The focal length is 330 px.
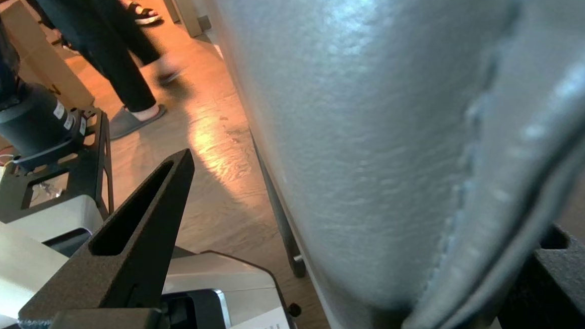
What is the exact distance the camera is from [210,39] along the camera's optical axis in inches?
70.04

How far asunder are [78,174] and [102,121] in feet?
0.395

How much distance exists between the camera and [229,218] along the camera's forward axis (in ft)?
3.153

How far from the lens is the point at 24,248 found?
27.5cm

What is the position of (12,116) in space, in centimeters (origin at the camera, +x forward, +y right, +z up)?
(41.5, -36.0, 6.2)

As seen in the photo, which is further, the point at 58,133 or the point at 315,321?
the point at 315,321

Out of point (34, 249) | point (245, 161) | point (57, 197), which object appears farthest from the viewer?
point (245, 161)

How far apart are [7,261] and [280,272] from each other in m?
0.633

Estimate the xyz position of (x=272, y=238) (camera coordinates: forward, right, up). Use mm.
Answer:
(898, -53, -204)

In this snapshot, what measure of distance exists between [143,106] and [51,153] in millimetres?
963

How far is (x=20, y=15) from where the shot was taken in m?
1.267

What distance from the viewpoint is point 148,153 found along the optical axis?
1233 mm

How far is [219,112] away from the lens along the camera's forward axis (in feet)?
4.323

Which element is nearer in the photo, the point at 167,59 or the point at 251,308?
the point at 251,308

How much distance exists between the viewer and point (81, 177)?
44.0 centimetres

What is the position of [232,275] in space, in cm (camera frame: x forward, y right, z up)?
(56.1, -10.4, -19.2)

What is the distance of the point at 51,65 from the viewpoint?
138.6cm

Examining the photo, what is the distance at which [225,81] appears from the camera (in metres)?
1.470

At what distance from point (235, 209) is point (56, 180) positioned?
22.19 inches

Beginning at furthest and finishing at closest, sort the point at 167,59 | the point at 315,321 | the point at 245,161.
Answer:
the point at 167,59 → the point at 245,161 → the point at 315,321

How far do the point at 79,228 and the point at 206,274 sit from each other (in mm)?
247

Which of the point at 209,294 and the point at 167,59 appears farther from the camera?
the point at 167,59

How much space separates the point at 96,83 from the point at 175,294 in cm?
157.0
